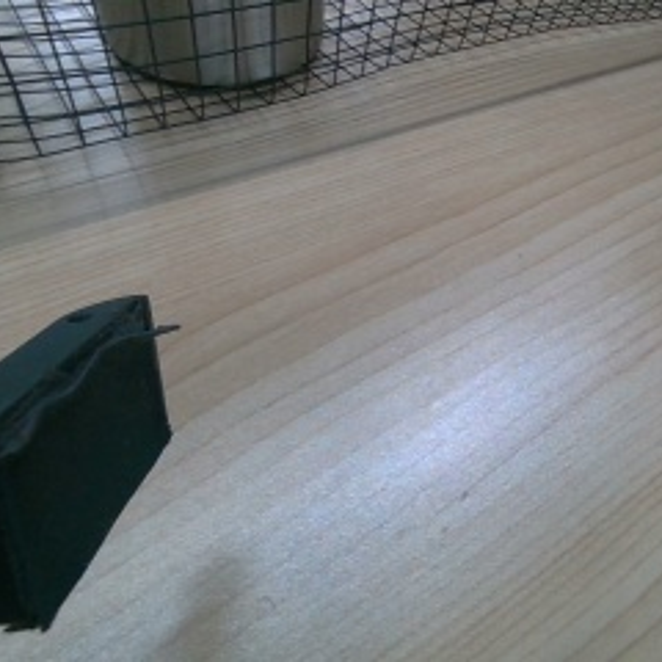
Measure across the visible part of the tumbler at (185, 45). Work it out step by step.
Actual span ≈ 7.7 cm
Edge pixels: (108, 45), (315, 45)
Span in pixels = 315 − 108 = 207 px
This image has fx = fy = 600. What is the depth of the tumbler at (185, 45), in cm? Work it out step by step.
Depth = focal length × actual span ÷ span in pixels = 600 × 7.7 ÷ 207 = 22.3 cm
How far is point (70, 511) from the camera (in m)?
0.072
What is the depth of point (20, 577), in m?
0.063
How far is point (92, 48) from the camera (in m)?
0.233
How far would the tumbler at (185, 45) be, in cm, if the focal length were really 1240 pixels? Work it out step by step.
Depth = focal length × actual span ÷ span in pixels = 1240 × 7.7 ÷ 207 = 46.1 cm
